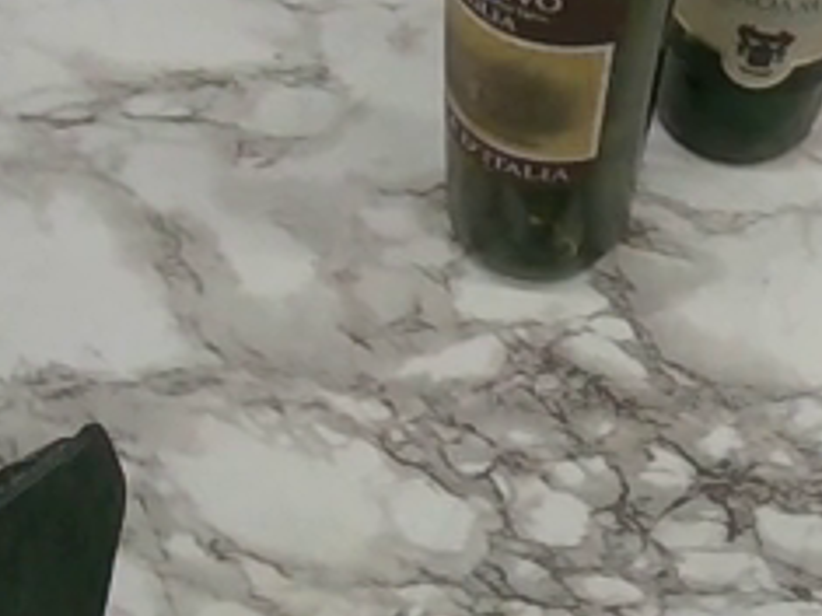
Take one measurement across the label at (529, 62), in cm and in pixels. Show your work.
Actual span ≈ 5.5 cm
Edges: (445, 47), (611, 77)
Span in pixels = sqrt((611 - 445)^2 + (77 - 47)^2) = 169 px
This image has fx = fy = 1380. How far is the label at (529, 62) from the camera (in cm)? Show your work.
Depth = focal length * actual span / span in pixels = 1380 * 5.5 / 169 = 44.9 cm
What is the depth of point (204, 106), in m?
0.571
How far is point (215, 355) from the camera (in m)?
0.514
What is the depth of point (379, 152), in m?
0.567
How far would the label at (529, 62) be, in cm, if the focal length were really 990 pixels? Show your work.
Depth = focal length * actual span / span in pixels = 990 * 5.5 / 169 = 32.2 cm
